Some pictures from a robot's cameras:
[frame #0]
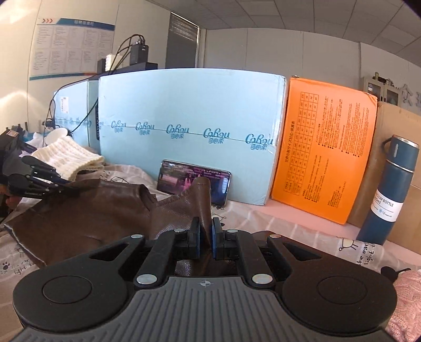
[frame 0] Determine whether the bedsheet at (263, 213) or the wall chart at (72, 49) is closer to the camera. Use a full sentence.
Between the bedsheet at (263, 213) and the wall chart at (72, 49), the one more in the foreground is the bedsheet.
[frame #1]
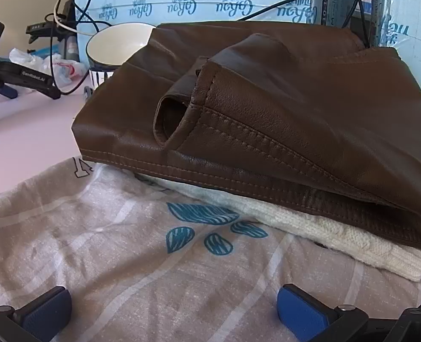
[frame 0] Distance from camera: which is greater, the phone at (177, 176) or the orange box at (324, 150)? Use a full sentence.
When the phone at (177, 176) and the orange box at (324, 150) are compared by camera distance, the farther is the phone.
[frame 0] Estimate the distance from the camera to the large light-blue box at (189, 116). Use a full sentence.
The camera's distance to the large light-blue box at (189, 116) comes out to 392 mm.
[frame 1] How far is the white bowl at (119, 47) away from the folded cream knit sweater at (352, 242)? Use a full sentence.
The white bowl at (119, 47) and the folded cream knit sweater at (352, 242) are 389 mm apart.
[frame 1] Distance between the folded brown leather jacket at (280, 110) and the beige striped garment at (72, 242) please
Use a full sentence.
A string stretched from the folded brown leather jacket at (280, 110) to the beige striped garment at (72, 242) would measure 120 mm.
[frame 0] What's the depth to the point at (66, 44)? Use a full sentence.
The z-distance from the camera to the point at (66, 44) is 1476 mm.
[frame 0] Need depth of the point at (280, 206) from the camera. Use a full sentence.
The distance from the camera to the point at (280, 206) is 412 mm.
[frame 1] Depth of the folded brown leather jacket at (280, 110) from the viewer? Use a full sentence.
The folded brown leather jacket at (280, 110) sits 130 mm from the camera.
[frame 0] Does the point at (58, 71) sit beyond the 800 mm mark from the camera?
Yes.
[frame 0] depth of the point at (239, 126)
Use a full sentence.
The point at (239, 126) has a depth from the camera of 367 mm.
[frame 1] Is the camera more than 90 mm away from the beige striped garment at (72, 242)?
Yes.
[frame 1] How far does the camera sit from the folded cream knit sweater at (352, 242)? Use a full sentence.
Along the camera's viewing axis, the folded cream knit sweater at (352, 242) is 162 mm out.
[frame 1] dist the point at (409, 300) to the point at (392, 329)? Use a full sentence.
The straight-line distance between the point at (409, 300) and the point at (392, 329) is 92 mm.
